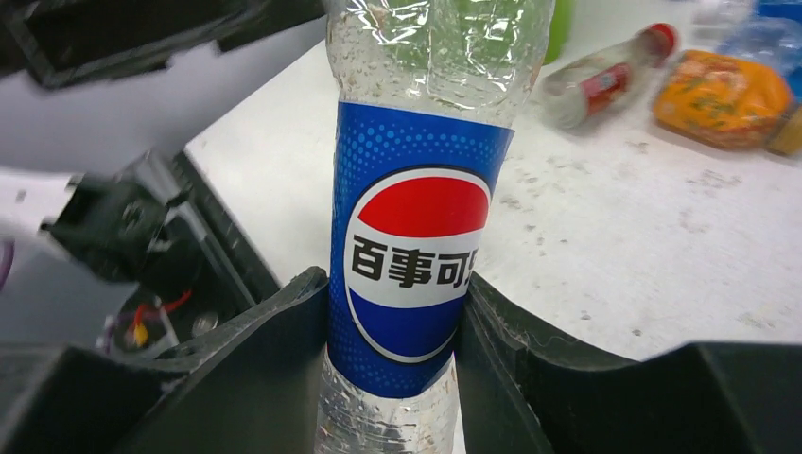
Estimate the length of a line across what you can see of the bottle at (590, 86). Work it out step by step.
Real size ≈ 14.5 cm
Edges: (545, 108), (674, 48)
Apparent size = √((674 - 545)² + (108 - 48)²) = 142 px
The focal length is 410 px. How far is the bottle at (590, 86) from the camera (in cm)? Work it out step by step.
Distance = focal length · real size / apparent size = 410 · 14.5 / 142 = 41.9 cm
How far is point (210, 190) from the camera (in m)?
0.563
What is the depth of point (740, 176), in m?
0.348
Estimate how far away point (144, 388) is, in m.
0.044
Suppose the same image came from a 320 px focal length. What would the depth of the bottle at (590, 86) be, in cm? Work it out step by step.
Distance = focal length · real size / apparent size = 320 · 14.5 / 142 = 32.7 cm
